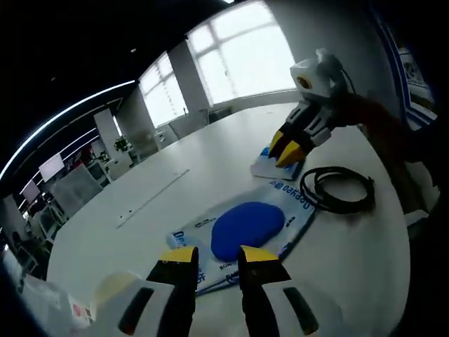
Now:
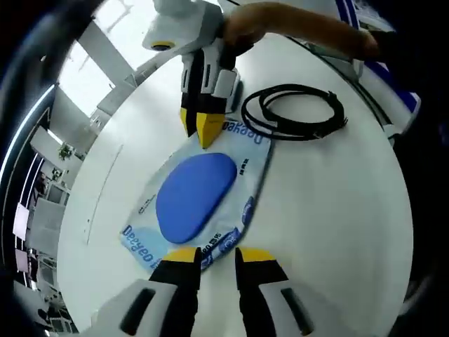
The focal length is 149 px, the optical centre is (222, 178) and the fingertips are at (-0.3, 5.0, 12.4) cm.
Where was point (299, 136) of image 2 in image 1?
[336, 210]
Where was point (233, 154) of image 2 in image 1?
[285, 211]
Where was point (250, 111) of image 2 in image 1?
[306, 183]
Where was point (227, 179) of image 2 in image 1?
[276, 226]
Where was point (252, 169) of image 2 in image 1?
[296, 224]
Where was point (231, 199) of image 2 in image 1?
[274, 240]
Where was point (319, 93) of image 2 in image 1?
[360, 177]
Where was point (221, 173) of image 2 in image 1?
[272, 221]
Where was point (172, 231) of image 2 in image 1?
[220, 248]
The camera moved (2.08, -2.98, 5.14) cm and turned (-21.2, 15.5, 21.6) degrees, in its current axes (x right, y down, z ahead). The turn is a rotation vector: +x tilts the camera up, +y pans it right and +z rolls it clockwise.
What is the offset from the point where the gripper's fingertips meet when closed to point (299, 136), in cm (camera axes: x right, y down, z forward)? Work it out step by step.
Match in image 1: (336, 210)
Lens distortion: too large to triangulate
Depth ≈ 14.7 cm
Right of the camera ≈ 8.7 cm
Down from the camera ≈ -4.7 cm
Offset = (right, down, depth) − fingertips = (8.7, -4.7, 14.7) − (-0.3, 5.0, 12.4) = (9.0, -9.7, 2.3) cm
Between the fingers? no
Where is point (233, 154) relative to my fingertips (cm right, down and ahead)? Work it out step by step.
Match in image 1: (285, 211)
Lens distortion: small
Without the rotation = (285, 211) rotated by (21.2, -15.5, -21.6) degrees = (239, 139)
Disparity in y = 139 − 154 = -15 px
Pixels from centre = 139 − 178 = -39 px
Depth = (focal length × move down − pixels from centre × move ahead) / disparity = (149 × (-2.98) − (-39) × 5.14) / (-15) = (-444.02 − (-200.46)) / (-15) = -243.56 / (-15) = 16.2 cm
Right of the camera = (x − centre x) × depth / focal length = (233 − 222) × 16.2 / 149 = 1.2 cm
Down from the camera = (y − centre y) × depth / focal length = (154 − 178) × 16.2 / 149 = -2.6 cm
Offset = (right, down, depth) − fingertips = (1.2, -2.6, 16.2) − (-0.3, 5.0, 12.4) = (1.5, -7.6, 3.8) cm
Between the fingers? no
